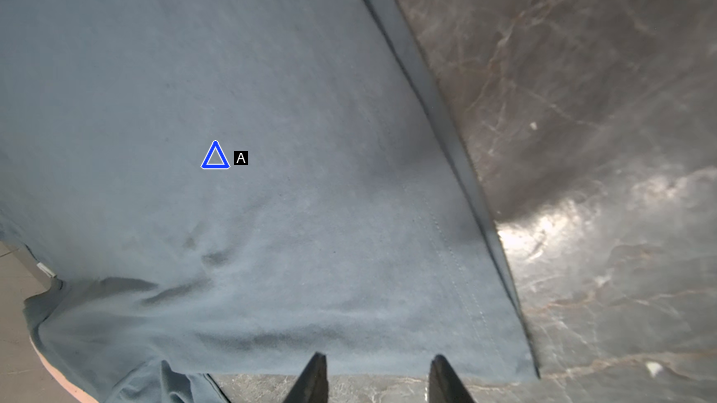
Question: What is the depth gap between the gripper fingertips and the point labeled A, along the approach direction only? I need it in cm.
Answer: 9.0 cm

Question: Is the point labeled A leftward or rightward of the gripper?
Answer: Left

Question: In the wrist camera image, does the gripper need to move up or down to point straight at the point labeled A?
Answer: Up

